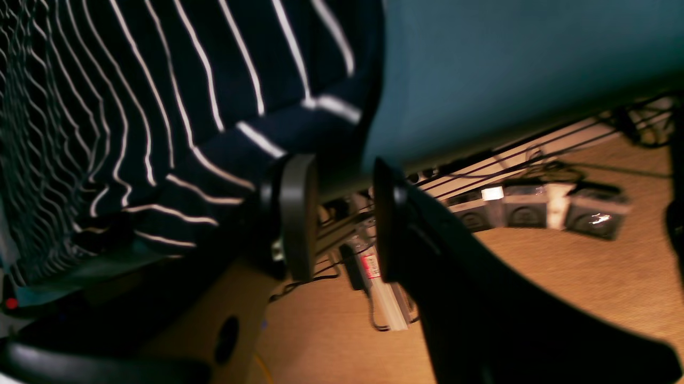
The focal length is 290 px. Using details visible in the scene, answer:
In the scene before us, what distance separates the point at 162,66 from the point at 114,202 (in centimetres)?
10.2

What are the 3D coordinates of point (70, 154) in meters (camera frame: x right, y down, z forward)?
(-0.254, -0.035, 0.270)

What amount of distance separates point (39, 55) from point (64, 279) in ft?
0.880

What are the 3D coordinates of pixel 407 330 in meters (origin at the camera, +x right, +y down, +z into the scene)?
(0.231, 0.491, 1.037)

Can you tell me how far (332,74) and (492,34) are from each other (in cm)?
6.6

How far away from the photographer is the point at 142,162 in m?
0.204

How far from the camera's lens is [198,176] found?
0.587ft

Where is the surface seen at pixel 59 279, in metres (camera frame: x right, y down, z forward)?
(-0.362, 0.111, 0.369)

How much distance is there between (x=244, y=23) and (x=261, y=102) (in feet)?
0.136

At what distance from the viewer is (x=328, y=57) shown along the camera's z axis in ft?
0.438

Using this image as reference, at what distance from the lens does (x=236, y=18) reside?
15.4 centimetres

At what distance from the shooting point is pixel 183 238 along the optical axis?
0.204 metres

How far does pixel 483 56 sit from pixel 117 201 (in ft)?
0.789

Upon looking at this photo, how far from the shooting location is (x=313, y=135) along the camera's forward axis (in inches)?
5.56

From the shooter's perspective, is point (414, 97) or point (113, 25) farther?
point (113, 25)

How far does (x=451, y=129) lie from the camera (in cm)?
11.9

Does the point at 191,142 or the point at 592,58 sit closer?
the point at 592,58

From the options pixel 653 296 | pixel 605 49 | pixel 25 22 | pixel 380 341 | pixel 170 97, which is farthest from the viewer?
pixel 380 341

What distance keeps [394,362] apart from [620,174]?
2.992 feet

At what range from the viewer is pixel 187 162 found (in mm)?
184

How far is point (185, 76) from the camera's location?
0.182 m

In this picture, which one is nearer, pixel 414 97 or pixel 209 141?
pixel 414 97

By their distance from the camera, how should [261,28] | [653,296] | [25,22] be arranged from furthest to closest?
[653,296]
[25,22]
[261,28]
